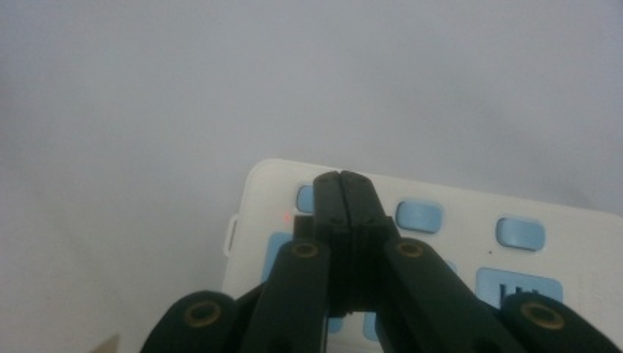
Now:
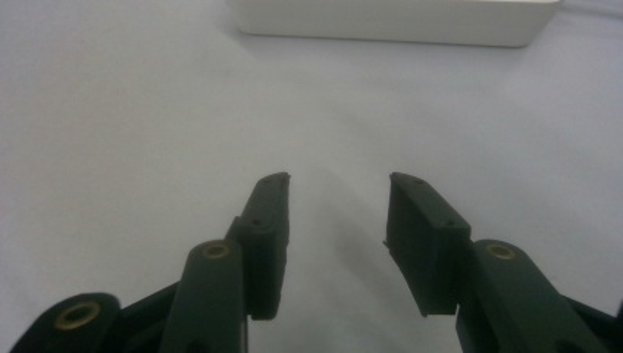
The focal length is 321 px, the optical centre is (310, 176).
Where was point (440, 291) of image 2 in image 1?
on the gripper
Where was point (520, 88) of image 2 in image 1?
out of view
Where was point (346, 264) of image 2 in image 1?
out of view
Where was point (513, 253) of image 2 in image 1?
on the gripper
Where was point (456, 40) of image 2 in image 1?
out of view
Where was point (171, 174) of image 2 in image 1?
out of view
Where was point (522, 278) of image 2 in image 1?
on the gripper
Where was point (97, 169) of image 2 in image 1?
out of view
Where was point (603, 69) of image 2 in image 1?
out of view
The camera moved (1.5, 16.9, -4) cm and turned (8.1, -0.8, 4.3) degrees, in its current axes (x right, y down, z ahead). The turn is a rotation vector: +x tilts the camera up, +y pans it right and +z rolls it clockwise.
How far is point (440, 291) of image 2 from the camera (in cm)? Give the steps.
In image 1: it moves with the camera, so can't triangulate
Estimated depth ≈ 7.3 cm
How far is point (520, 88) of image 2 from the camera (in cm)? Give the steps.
In image 1: out of view, so can't triangulate
Estimated depth ≈ 16.2 cm
